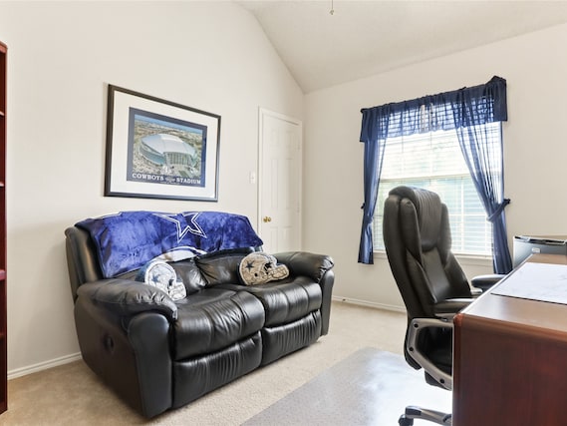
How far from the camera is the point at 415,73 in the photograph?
360cm

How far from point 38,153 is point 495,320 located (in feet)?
9.02

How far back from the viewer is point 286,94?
4286 millimetres

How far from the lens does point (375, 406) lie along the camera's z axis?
1.81 metres

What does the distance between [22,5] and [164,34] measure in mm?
1011

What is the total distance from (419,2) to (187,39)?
2159 mm

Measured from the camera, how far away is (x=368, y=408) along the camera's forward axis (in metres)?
1.79

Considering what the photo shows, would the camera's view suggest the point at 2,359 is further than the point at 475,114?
No

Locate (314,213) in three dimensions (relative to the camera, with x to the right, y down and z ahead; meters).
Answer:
(0.40, 0.01, 4.41)

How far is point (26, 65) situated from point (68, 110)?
340 millimetres

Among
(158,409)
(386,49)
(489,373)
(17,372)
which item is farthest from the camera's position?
(386,49)

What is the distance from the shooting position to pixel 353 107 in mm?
4081

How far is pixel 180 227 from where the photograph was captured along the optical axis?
275cm

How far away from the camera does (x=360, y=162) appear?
4004mm

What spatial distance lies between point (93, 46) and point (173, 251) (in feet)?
5.42

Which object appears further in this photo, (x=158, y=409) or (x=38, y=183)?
(x=38, y=183)

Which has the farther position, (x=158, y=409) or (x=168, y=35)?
(x=168, y=35)

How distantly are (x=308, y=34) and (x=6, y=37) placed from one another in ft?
9.01

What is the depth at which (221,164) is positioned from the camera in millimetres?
3504

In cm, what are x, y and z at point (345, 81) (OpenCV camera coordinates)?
(76, -161, 414)

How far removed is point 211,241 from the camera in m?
2.90

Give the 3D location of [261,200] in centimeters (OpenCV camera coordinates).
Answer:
(-25, -15, 391)

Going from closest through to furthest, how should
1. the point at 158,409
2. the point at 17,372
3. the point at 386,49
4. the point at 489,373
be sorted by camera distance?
the point at 489,373 → the point at 158,409 → the point at 17,372 → the point at 386,49
